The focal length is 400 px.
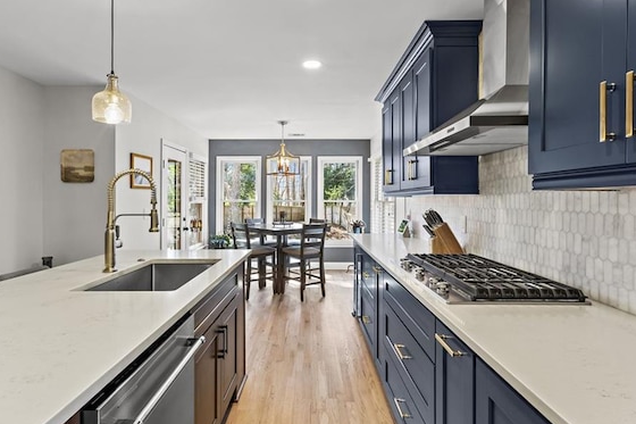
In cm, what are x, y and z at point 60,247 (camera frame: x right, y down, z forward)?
(-255, 35, 397)

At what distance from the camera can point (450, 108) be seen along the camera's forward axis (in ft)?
8.39

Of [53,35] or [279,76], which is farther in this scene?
[279,76]

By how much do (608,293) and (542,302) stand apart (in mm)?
239

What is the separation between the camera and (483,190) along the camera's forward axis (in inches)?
104

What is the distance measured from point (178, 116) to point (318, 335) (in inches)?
132

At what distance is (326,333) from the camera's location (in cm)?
390

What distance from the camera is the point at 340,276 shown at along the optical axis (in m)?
6.72

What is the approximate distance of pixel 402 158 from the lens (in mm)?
3346

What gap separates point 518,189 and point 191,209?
528 cm

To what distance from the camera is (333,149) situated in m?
7.30

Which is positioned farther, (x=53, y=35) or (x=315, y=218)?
(x=315, y=218)

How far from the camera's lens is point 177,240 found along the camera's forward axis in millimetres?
5709

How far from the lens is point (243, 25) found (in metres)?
2.50

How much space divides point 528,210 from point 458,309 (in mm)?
925

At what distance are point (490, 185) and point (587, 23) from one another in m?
1.50

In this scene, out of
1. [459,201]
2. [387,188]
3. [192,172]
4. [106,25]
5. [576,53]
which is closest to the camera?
[576,53]

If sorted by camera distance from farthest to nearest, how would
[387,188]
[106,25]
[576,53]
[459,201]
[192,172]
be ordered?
[192,172], [387,188], [459,201], [106,25], [576,53]

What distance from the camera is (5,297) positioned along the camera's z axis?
5.02 ft

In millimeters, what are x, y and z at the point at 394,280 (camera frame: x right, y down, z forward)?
(422, 375, 2239)

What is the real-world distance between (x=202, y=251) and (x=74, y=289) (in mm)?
1088

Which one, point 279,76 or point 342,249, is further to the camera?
point 342,249

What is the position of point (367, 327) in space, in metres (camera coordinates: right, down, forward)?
(0.42, 0.99, 3.47)
